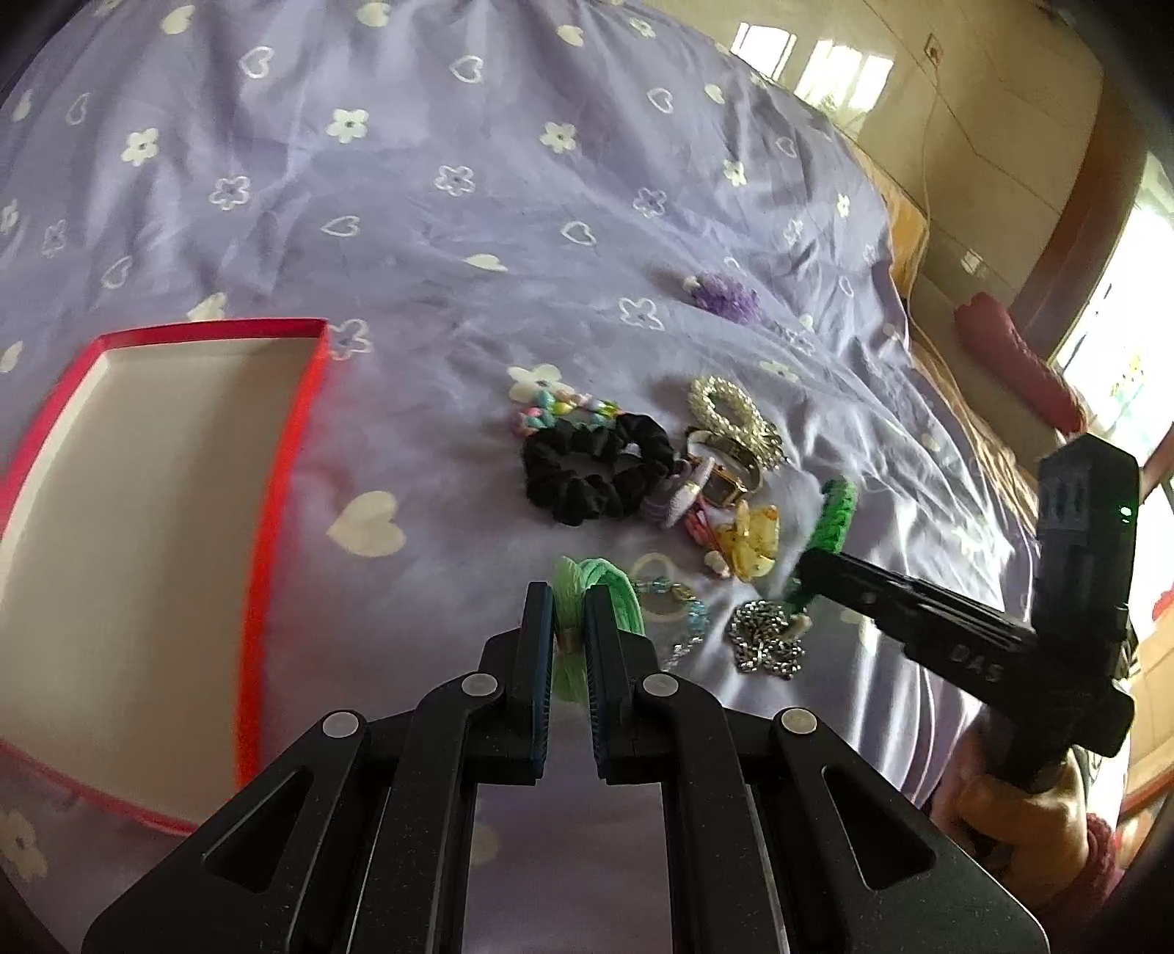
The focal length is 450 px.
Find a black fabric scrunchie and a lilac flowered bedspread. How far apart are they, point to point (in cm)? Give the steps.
Black fabric scrunchie: at (577, 498), depth: about 21.9 cm
Lilac flowered bedspread: at (495, 190), depth: about 41.7 cm
Gap in the image plane: about 33.7 cm
Depth gap = 41.7 - 21.9 = 19.8 cm
Total distance = sqrt(gap in the image plane^2 + depth gap^2) = sqrt(33.7^2 + 19.8^2) = 39.1 cm
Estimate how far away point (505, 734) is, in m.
0.07
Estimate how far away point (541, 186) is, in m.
0.44
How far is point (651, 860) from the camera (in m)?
0.12
